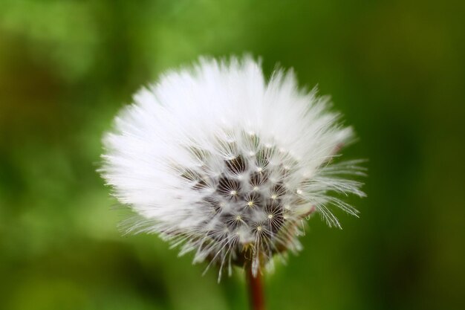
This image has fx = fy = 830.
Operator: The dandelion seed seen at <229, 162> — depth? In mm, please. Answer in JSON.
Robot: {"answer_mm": 111}
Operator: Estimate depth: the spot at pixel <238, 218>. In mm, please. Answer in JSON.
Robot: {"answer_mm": 109}
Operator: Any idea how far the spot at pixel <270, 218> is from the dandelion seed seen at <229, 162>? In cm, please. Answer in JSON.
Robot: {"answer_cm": 1.0}
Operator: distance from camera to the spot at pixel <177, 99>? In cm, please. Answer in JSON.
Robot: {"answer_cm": 11.3}
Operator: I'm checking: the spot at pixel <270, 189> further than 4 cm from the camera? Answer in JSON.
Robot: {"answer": true}
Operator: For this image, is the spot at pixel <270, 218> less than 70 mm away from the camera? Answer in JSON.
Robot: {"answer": false}
